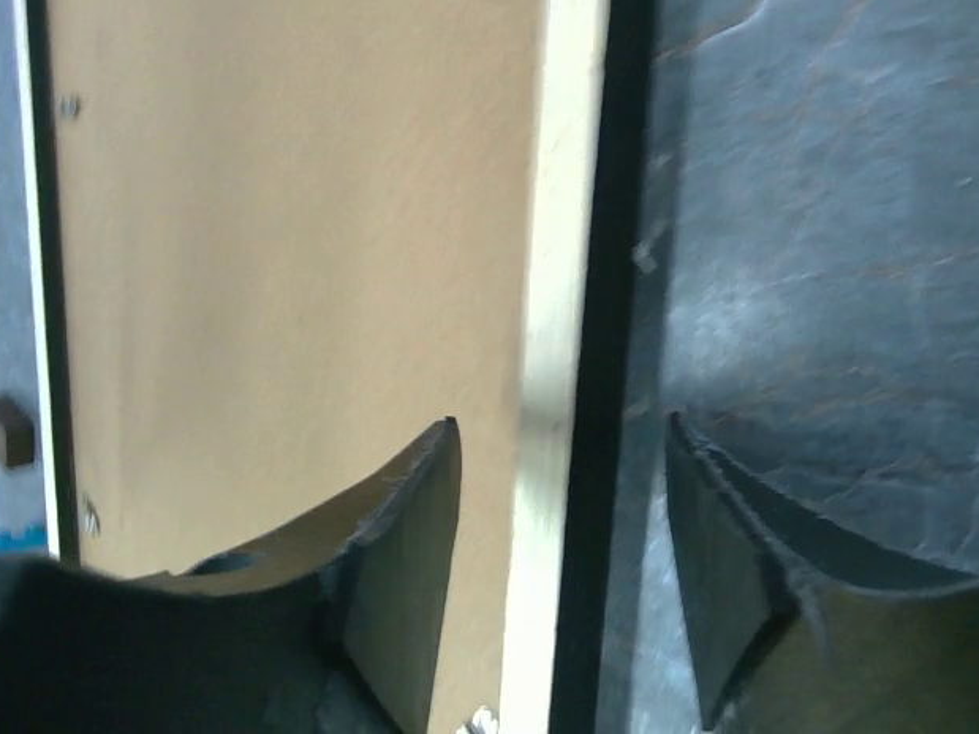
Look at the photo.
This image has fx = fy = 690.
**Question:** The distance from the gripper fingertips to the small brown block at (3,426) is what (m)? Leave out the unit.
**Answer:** 0.439

